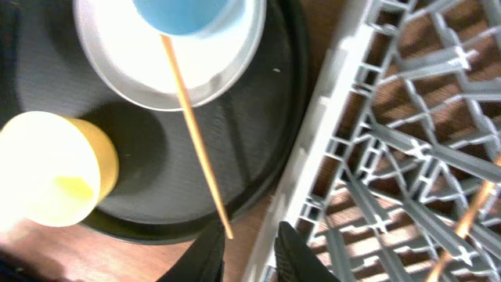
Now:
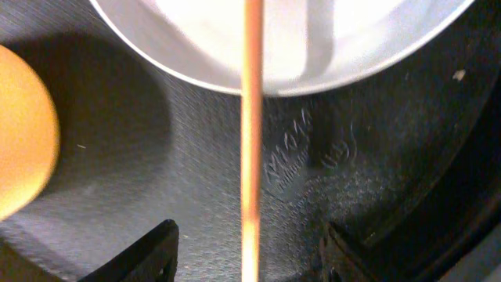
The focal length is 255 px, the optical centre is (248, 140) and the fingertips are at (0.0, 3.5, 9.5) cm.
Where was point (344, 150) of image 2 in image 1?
[241, 117]
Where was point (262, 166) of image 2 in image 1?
[207, 137]
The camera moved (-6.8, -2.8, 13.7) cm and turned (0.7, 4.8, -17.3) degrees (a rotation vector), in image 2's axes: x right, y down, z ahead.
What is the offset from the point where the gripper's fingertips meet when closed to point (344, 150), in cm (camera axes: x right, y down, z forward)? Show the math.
Same point in image 1: (241, 117)
Lens distortion: small
Without the rotation = (241, 117) rotated by (-0.7, -4.8, 17.3) degrees = (227, 116)
Disparity in x = 227 − 344 = -117 px
Pixels from centre = 227 − 248 = -21 px
Depth = (focal length × move right − pixels from centre × move ahead) ÷ disparity = (255 × (-6.8) − (-21) × 13.7) ÷ (-117) = (-1734 − (-287.7)) ÷ (-117) = -1446.3 ÷ (-117) = 12.4 cm
Right of the camera = (x − centre x) × depth ÷ focal length = (344 − 248) × 12.4 ÷ 255 = 4.7 cm
Down from the camera = (y − centre y) × depth ÷ focal length = (150 − 140) × 12.4 ÷ 255 = 0.5 cm
From the fingertips = (right, down, depth) − fingertips = (4.7, 0.5, 12.4) − (0.0, 3.5, 9.5) = (4.7, -3.0, 2.9) cm
Between the fingers? no
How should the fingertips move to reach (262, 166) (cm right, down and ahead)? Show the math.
Same point in image 1: (207, 137)
Lens distortion: small
Without the rotation = (207, 137) rotated by (-0.7, -4.8, 17.3) degrees = (187, 125)
Disparity in x = 187 − 262 = -75 px
Pixels from centre = 187 − 248 = -61 px
Depth = (focal length × move right − pixels from centre × move ahead) ÷ disparity = (255 × (-6.8) − (-61) × 13.7) ÷ (-75) = (-1734 − (-835.7)) ÷ (-75) = -898.3 ÷ (-75) = 12.0 cm
Right of the camera = (x − centre x) × depth ÷ focal length = (262 − 248) × 12.0 ÷ 255 = 0.7 cm
Down from the camera = (y − centre y) × depth ÷ focal length = (166 − 140) × 12.0 ÷ 255 = 1.2 cm
From the fingertips = (right, down, depth) − fingertips = (0.7, 1.2, 12.0) − (0.0, 3.5, 9.5) = (0.7, -2.3, 2.5) cm
Between the fingers? no
